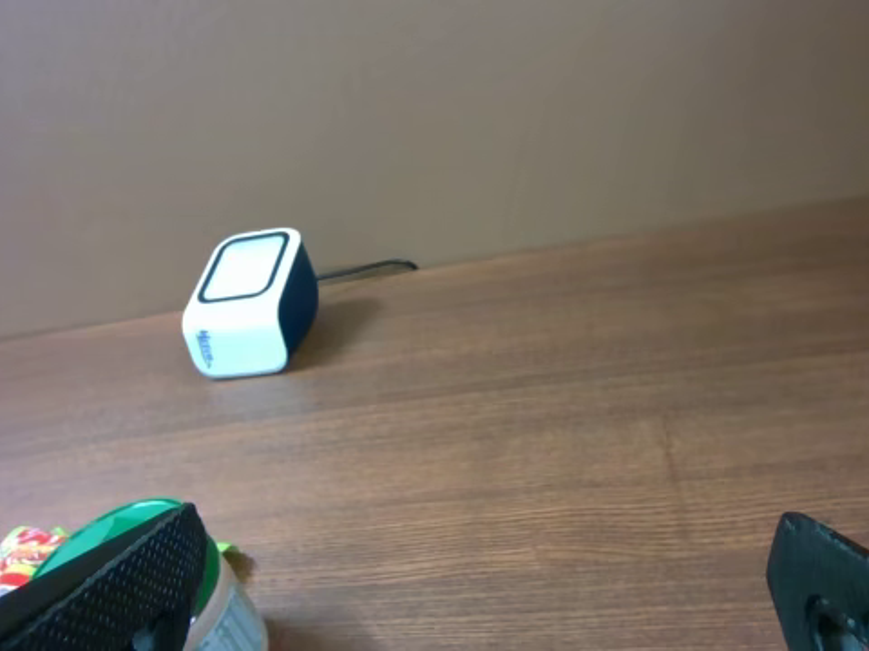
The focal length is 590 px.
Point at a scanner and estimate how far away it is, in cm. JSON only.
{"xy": [250, 302], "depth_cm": 48.3}
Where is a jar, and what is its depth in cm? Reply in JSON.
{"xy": [232, 615], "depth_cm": 22.7}
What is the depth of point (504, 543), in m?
0.299
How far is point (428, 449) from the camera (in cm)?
37.5
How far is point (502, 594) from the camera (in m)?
0.275
